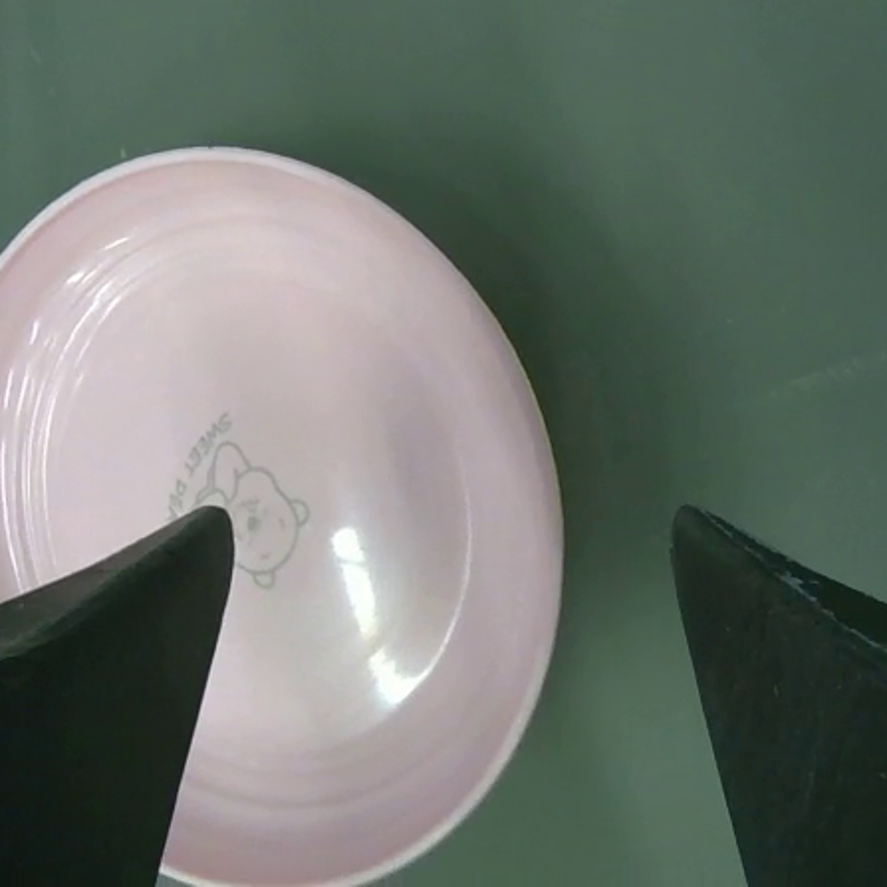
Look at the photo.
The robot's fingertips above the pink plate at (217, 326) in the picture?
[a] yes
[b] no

b

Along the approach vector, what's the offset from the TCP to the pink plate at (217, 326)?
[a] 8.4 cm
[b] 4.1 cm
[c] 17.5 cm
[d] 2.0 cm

a

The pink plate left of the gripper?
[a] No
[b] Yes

b

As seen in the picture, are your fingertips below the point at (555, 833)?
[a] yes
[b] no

b

